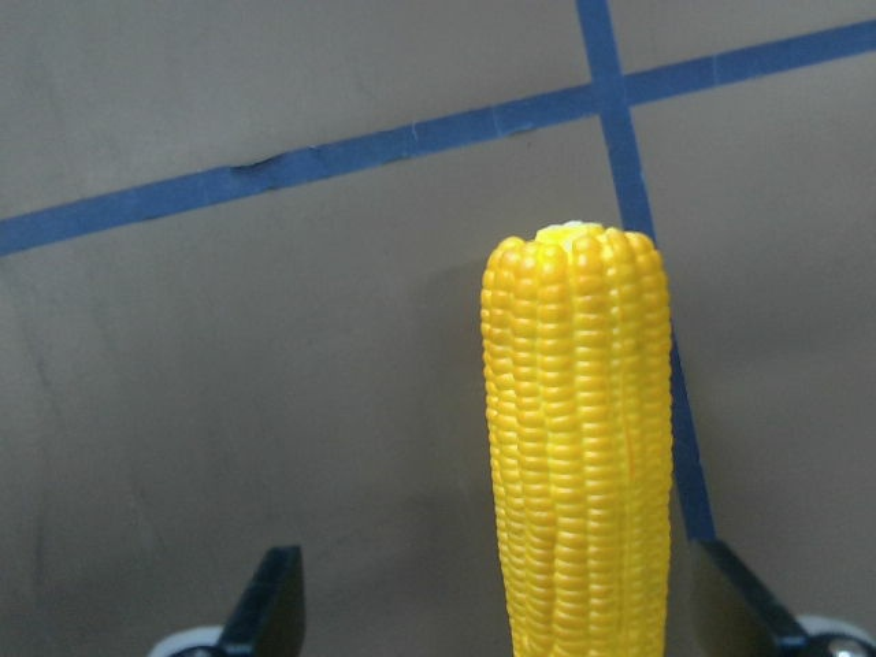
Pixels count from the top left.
Query: how much the gripper must go left-right, up-down and front-back for touching the corn seen at [572, 297]? Roughly is fine.
Result: right: 2 cm, then up: 7 cm, then forward: 0 cm
